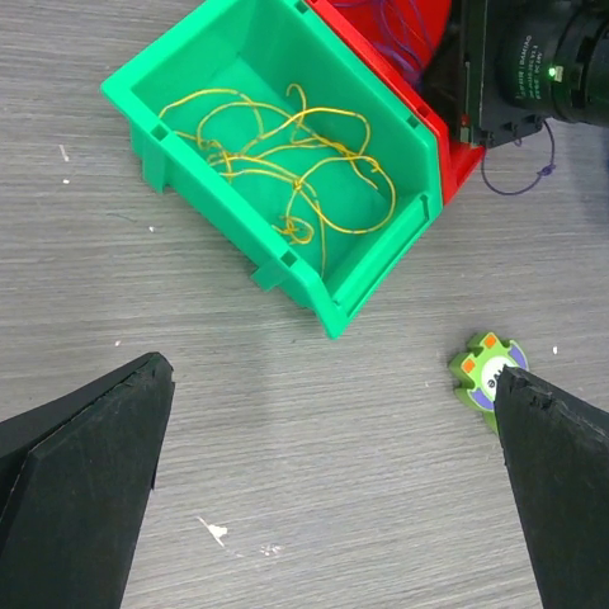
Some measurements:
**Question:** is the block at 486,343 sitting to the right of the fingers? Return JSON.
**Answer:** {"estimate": true}

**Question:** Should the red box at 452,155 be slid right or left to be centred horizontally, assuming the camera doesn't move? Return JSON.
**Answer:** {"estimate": "left"}

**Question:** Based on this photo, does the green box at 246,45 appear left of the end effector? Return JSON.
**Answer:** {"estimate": true}

